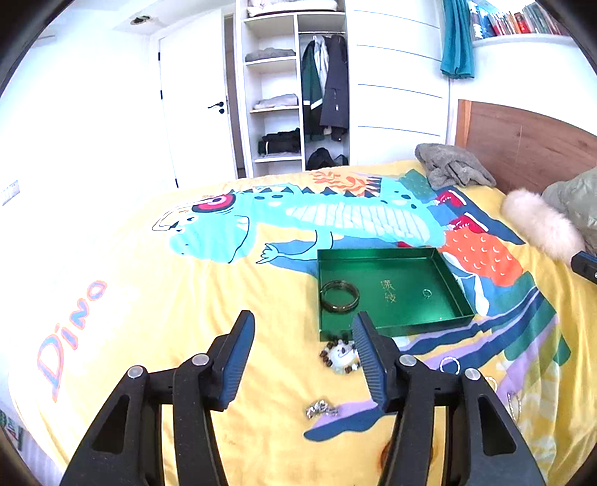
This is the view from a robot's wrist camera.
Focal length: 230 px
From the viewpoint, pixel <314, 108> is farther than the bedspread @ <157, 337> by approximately 98.8 cm.
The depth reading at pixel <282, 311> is 42.5 cm.
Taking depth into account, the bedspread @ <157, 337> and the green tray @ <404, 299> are 50.3 cm apart.
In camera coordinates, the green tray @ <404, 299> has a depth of 42.6 cm.
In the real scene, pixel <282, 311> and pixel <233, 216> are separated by 44.9 cm, point to point.
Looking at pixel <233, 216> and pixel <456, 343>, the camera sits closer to pixel <456, 343>.
